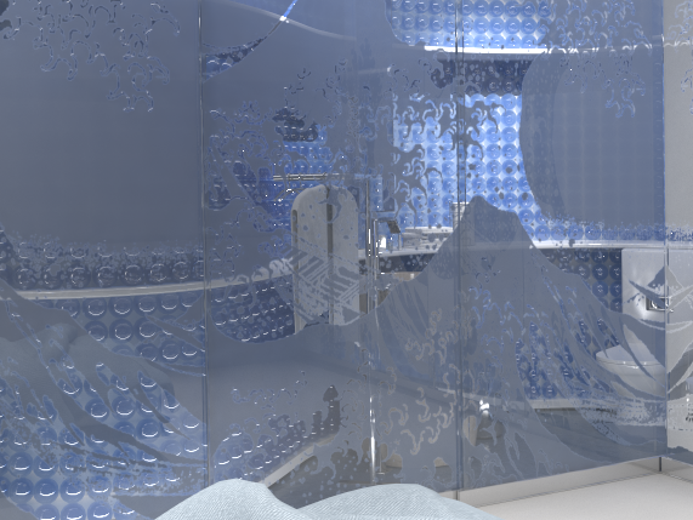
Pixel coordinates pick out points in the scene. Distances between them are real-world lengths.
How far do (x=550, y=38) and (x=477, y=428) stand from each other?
1588 mm

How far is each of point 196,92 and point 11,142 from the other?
0.66 m

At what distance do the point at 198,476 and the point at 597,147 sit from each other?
6.94ft

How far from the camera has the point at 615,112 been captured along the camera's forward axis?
14.9ft

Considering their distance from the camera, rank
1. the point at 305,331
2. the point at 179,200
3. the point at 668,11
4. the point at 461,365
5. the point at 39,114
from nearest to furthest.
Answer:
the point at 39,114 → the point at 179,200 → the point at 305,331 → the point at 461,365 → the point at 668,11

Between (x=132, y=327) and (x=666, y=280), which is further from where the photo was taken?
(x=666, y=280)

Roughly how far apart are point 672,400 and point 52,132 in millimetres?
2831

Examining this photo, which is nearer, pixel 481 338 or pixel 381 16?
pixel 381 16

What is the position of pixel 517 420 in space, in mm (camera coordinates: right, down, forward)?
(681, 638, 4375)

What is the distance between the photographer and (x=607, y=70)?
4512 millimetres

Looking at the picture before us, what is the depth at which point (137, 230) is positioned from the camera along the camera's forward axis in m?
3.60

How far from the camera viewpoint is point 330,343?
396cm

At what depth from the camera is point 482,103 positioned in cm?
421

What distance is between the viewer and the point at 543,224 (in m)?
4.38

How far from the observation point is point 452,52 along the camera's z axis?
13.6 feet

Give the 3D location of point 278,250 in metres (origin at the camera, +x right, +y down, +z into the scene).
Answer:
(-0.24, -0.04, 3.84)

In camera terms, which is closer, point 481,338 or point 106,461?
point 106,461

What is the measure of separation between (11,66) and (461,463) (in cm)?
226

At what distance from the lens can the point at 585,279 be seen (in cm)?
451

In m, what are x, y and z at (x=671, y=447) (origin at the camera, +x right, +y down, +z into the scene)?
(1.38, 0.80, 4.70)

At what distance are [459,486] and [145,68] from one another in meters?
2.02

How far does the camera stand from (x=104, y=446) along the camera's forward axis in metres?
3.59

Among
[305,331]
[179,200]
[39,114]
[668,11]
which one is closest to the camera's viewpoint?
[39,114]
